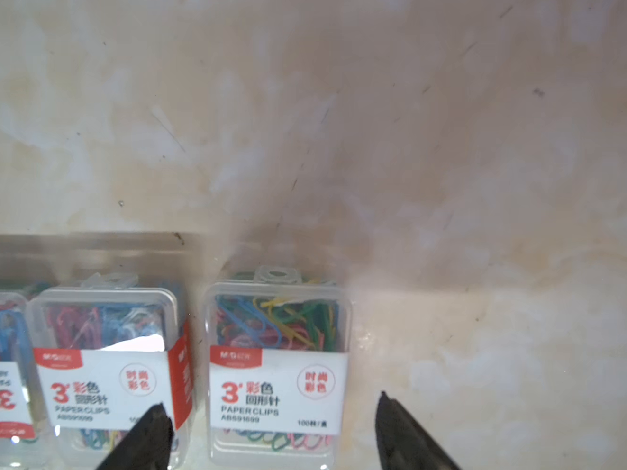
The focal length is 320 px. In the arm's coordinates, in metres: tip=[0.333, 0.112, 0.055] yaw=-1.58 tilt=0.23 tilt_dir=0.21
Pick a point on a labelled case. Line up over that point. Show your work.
Labelled case: pixel (275, 319)
Spot straight below the gripper: (277, 381)
Offset right in the picture ≈ -0.001 m
Offset up in the picture ≈ 0.021 m
Picture right, in the arm's axes = (cos(yaw), sin(yaw)) = (cos(-1.58), sin(-1.58)) = (-0.009, -1.000)
Picture up, in the arm's axes = (-sin(yaw), cos(yaw)) = (1.000, -0.009)
Move = offset right × picture right + offset up × picture up = -0.001 × (-0.009, -1.000) + 0.021 × (1.000, -0.009) = (0.021, 0.001) m
Goal = tip + move = (0.333, 0.112) + (0.021, 0.001) = (0.354, 0.113) m
Length of the move = √(0.021² + 0.001²) = 0.021 m
Lined up to begin with (within 0.02 m)? 0.021 ≥ 0.02, so no
